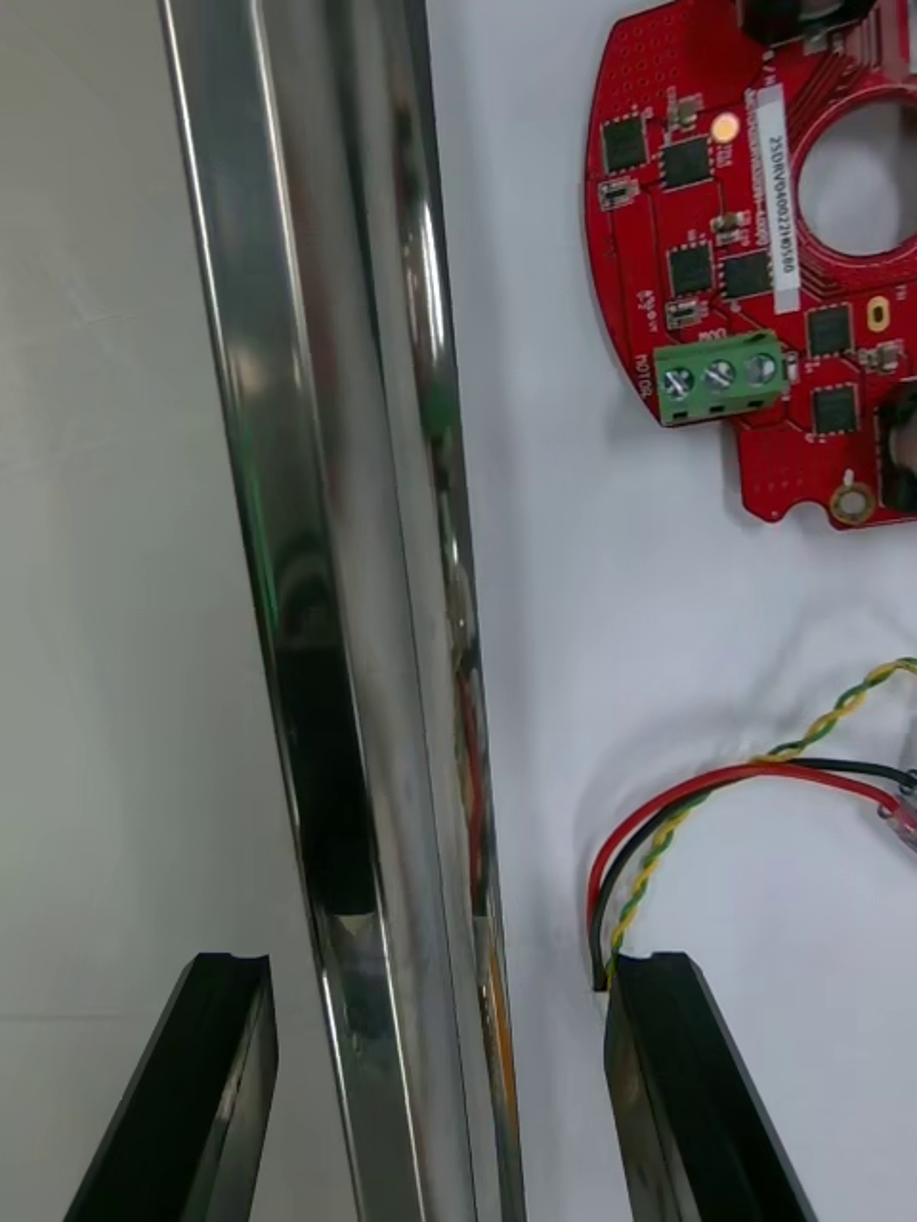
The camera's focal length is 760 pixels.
If the camera turned toward the red circuit board at (x=682, y=69) and badly overshot, from which edge of the view would the red circuit board at (x=682, y=69) leave, left or right? Answer: left
If the gripper is at the image centre, which way, left or right, must it move in the image to get away from the red circuit board at (x=682, y=69)? Answer: left
